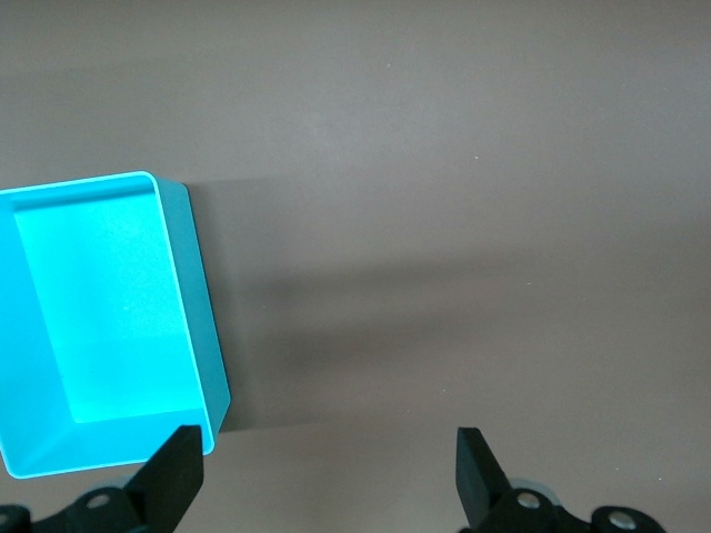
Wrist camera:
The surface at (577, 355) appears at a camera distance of 57.9 centimetres.
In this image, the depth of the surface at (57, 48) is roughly 49.9 centimetres.
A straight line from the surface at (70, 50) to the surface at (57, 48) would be 1.5 centimetres long.
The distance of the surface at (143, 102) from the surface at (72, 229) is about 18.3 centimetres.
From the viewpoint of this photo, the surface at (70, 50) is 50.0 centimetres away.
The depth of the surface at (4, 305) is 50.4 centimetres.
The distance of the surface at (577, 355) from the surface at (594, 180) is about 23.3 centimetres.
